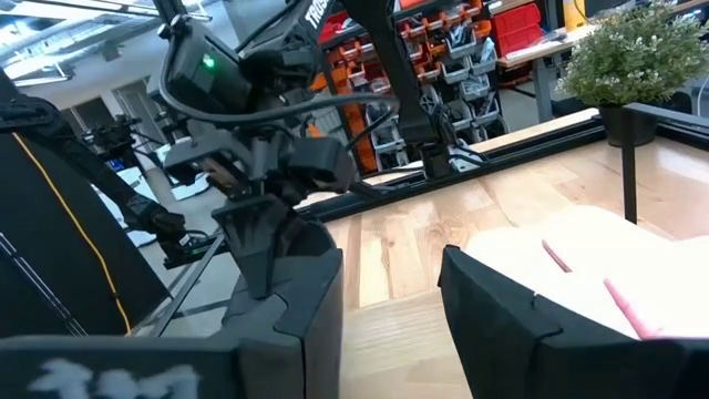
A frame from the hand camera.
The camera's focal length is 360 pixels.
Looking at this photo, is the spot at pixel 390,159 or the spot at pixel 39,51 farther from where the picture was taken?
The spot at pixel 39,51
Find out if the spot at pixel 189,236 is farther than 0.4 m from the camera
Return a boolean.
True
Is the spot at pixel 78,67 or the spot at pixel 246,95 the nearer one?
The spot at pixel 246,95
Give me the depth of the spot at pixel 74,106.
4.07 m
